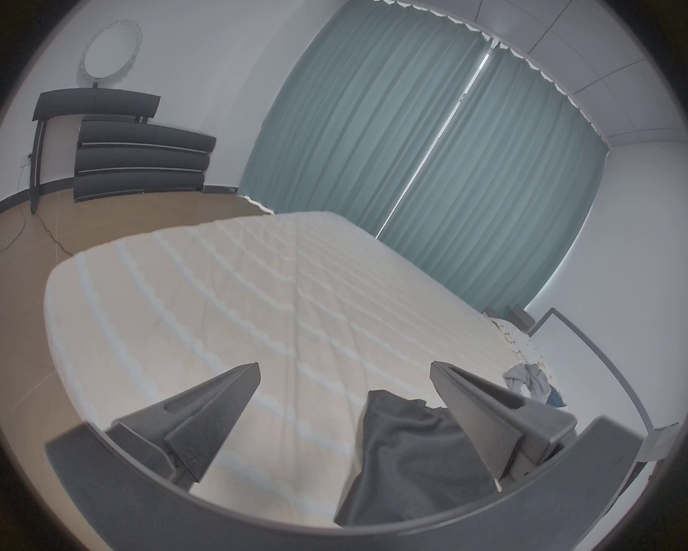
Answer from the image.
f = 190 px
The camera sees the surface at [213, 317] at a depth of 0.23 m.
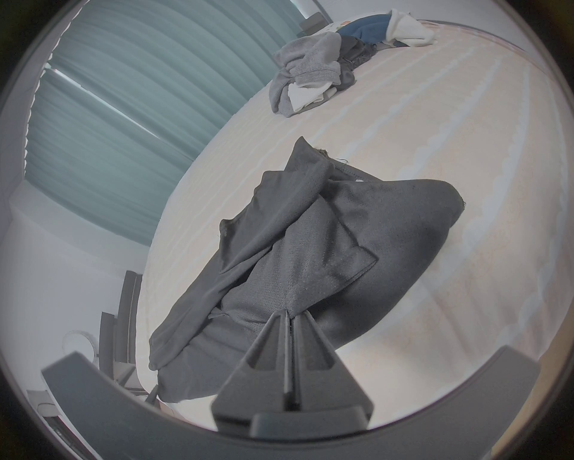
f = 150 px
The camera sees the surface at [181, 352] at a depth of 0.20 m.
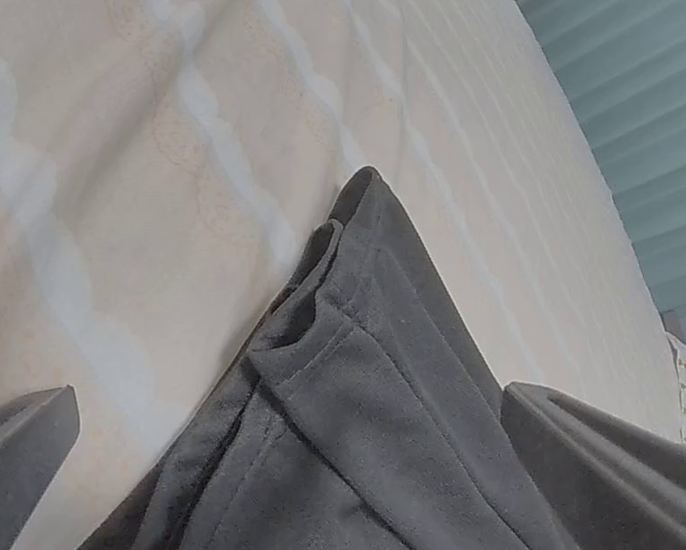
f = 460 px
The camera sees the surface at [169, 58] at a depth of 0.14 m.
